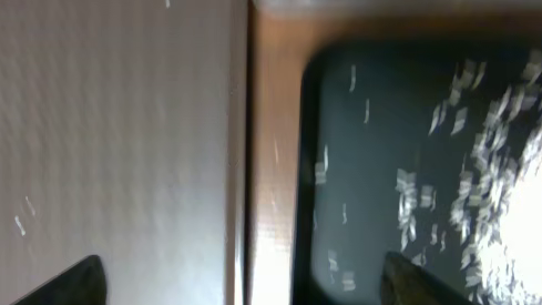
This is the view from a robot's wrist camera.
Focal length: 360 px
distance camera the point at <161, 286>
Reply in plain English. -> Looks like 25.2 cm.
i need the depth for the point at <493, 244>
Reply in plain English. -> Approximately 22.1 cm.
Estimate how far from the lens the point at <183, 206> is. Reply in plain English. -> Its depth is about 24.5 cm.
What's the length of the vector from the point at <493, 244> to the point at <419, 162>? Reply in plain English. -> roughly 6.3 cm
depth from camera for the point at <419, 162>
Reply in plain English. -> Roughly 22.4 cm.
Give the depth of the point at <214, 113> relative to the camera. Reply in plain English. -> That's 23.8 cm.
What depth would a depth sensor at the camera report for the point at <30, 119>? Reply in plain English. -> It's about 25.7 cm away.
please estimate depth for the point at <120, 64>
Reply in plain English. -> About 24.5 cm from the camera.
